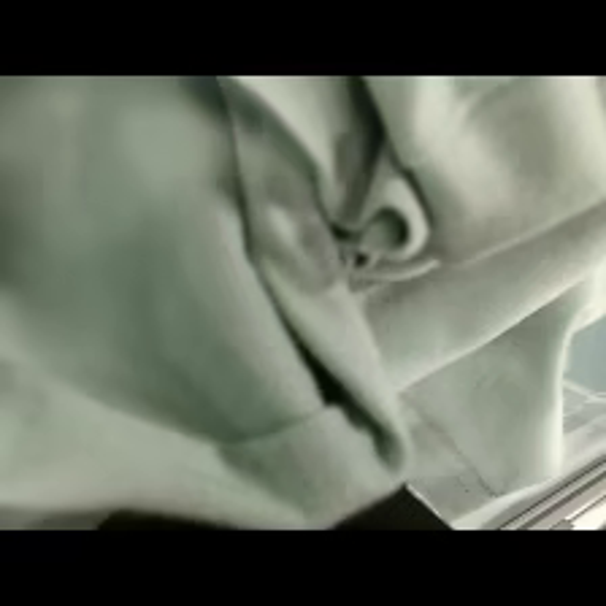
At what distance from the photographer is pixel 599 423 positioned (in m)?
0.340

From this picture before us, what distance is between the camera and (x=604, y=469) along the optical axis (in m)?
0.377

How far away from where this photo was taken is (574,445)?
33.7 cm
